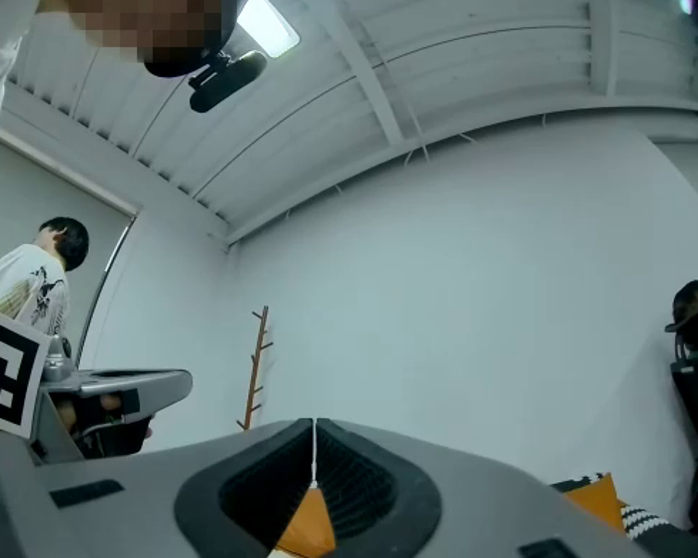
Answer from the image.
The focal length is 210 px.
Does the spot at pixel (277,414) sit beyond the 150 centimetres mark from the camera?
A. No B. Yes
A
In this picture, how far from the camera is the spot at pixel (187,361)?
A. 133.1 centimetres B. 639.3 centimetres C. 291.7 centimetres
A
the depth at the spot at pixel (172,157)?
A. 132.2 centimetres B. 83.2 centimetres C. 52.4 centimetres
A
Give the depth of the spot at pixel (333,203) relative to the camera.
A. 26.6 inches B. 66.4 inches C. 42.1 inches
B
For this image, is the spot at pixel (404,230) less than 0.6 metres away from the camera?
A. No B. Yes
A
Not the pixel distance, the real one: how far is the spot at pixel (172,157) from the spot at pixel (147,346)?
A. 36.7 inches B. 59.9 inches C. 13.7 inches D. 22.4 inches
B
